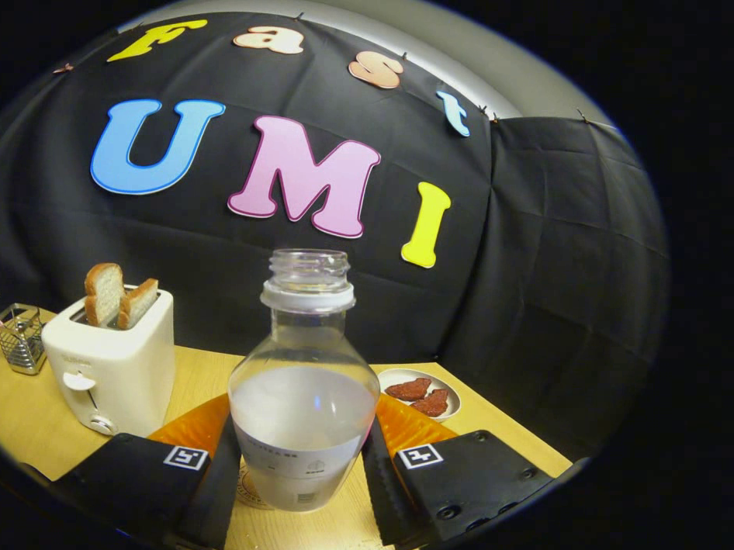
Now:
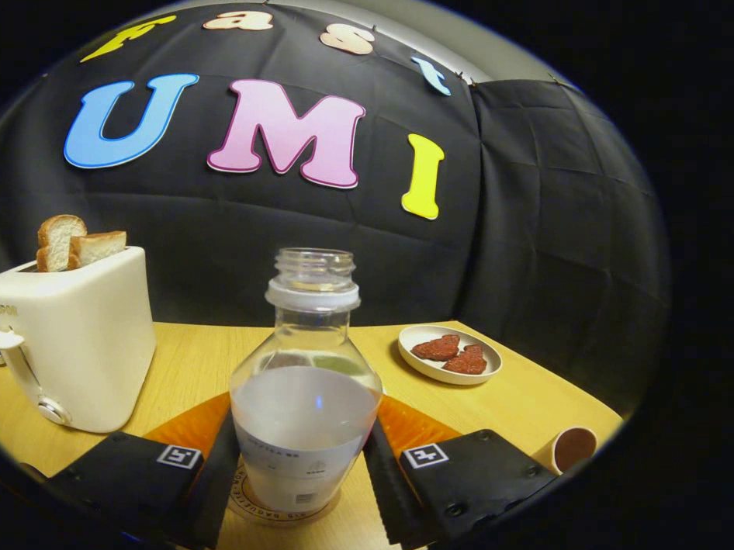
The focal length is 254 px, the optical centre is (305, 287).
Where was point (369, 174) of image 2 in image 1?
[375, 223]
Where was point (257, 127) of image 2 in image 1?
[277, 172]
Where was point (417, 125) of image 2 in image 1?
[430, 171]
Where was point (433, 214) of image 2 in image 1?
[430, 263]
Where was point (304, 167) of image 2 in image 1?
[315, 217]
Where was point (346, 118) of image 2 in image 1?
[361, 166]
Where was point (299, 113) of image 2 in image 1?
[317, 159]
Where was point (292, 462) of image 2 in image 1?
moved
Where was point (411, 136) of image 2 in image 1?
[421, 185]
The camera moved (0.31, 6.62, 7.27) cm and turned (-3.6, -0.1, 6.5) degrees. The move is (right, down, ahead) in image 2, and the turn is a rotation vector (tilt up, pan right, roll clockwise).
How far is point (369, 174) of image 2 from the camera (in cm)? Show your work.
In image 1: (375, 223)
Lens distortion: too large to triangulate
Depth by eye ≈ 55.1 cm
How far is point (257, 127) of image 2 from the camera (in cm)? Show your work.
In image 1: (277, 172)
Lens distortion: too large to triangulate
Depth by eye ≈ 42.8 cm
